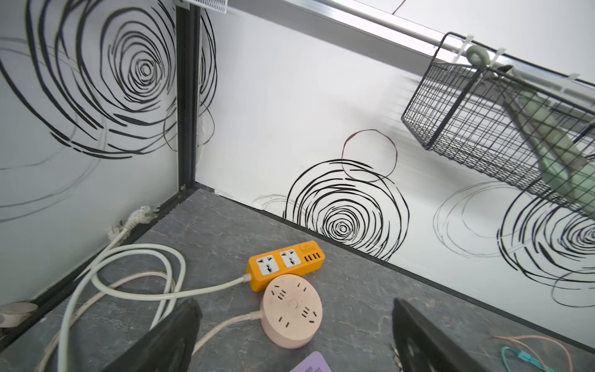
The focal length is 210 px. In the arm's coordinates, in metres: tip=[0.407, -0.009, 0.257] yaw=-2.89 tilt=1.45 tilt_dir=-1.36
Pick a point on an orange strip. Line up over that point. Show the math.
Orange strip: at (284, 265)
Where the gripper would land: below the picture
Error right in the picture ~ 0.062 m
Error up in the picture ~ 0.200 m
Picture right, in the arm's axes = (cos(yaw), sin(yaw)) = (cos(-2.89), sin(-2.89)) = (-0.969, -0.249)
Picture up, in the arm's axes = (-sin(yaw), cos(yaw)) = (0.249, -0.969)
Move = error right * picture right + error up * picture up = 0.062 * (-0.969, -0.249) + 0.200 * (0.249, -0.969) = (-0.010, -0.209) m
Goal = tip + move = (0.407, -0.009) + (-0.010, -0.209) = (0.397, -0.218) m
Length of the move = sqrt((-0.010)**2 + (-0.209)**2) = 0.209 m
Lined up to begin with (within 0.02 m)? 0.209 >= 0.02, so no
